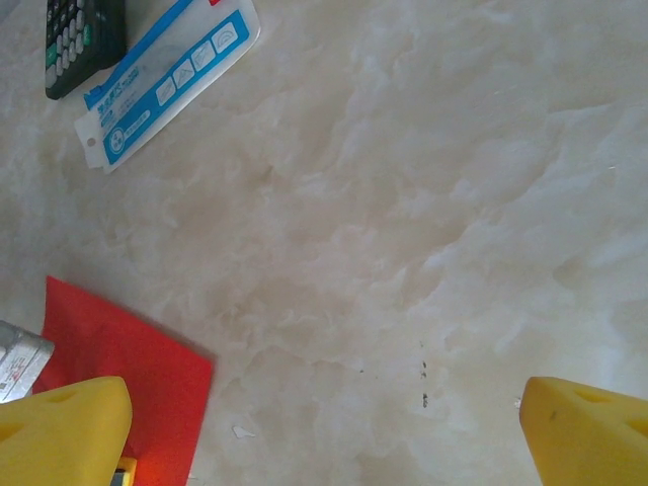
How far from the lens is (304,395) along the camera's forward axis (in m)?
0.215

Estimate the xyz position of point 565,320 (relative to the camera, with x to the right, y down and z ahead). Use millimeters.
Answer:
(98, 30, 160)

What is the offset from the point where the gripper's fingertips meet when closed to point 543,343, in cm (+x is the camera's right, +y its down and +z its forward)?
(9.0, 0.5, 7.0)

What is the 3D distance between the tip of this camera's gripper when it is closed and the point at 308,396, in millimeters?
129

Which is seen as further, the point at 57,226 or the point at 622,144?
the point at 57,226

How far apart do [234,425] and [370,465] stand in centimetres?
8.7

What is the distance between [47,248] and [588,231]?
413mm

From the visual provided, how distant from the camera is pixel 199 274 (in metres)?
0.263

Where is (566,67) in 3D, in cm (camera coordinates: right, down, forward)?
(10.5, -7.8, 17.1)

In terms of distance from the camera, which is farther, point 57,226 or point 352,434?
point 57,226

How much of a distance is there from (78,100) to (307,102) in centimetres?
25.5

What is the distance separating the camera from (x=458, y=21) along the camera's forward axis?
19.7 centimetres

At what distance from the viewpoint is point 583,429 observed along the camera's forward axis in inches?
2.87

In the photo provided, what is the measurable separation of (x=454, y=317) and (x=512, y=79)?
112 millimetres

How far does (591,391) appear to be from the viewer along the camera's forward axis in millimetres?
80

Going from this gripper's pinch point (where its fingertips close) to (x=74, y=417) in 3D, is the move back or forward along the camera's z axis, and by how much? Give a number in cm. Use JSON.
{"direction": "back", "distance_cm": 1.9}

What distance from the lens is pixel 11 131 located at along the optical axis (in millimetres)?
423

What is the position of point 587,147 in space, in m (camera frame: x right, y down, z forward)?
(0.109, -0.042, 0.163)

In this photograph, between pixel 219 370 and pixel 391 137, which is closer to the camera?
pixel 391 137

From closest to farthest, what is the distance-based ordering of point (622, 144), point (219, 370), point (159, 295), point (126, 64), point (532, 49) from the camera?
point (622, 144) < point (532, 49) < point (219, 370) < point (159, 295) < point (126, 64)

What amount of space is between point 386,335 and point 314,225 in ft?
0.236

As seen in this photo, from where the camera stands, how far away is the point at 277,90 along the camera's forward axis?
248mm

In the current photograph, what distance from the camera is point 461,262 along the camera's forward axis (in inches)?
7.20

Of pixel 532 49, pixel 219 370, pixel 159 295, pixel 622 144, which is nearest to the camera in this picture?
pixel 622 144

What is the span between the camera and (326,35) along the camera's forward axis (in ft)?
0.769

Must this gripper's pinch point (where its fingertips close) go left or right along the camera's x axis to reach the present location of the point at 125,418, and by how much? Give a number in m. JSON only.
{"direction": "left", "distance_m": 0.048}

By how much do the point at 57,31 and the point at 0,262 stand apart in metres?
0.233
